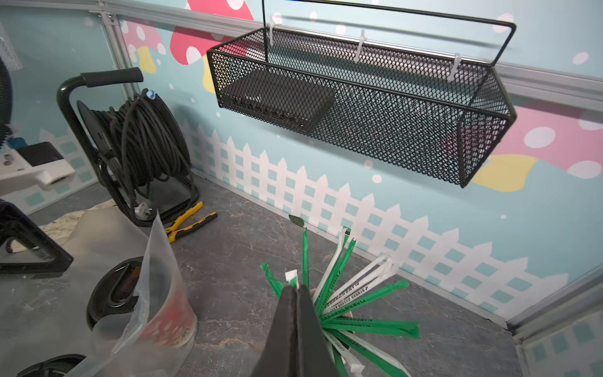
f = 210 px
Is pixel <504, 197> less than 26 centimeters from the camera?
nope

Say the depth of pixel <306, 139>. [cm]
51.1 centimeters

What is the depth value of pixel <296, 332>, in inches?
2.8 inches

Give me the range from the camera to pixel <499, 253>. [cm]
43.9 centimeters

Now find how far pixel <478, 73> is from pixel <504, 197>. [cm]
23.2 centimeters

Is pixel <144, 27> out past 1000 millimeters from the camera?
nope

